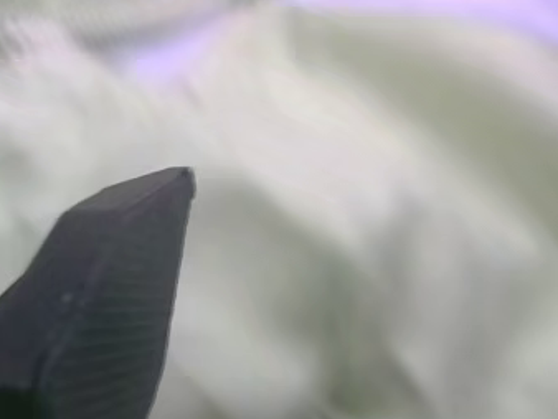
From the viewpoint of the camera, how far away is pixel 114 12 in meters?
0.18

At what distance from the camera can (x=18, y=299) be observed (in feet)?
0.23

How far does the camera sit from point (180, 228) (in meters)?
0.10

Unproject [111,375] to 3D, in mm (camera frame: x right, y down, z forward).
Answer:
(-17, 17, 72)

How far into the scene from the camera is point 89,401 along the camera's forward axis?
0.223ft

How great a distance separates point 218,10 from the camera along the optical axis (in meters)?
0.20

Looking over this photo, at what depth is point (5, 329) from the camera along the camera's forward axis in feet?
0.21

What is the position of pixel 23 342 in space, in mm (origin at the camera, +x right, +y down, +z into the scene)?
(-23, 12, 64)

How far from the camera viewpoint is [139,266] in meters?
0.08

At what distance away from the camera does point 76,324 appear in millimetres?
66

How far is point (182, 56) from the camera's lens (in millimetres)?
184
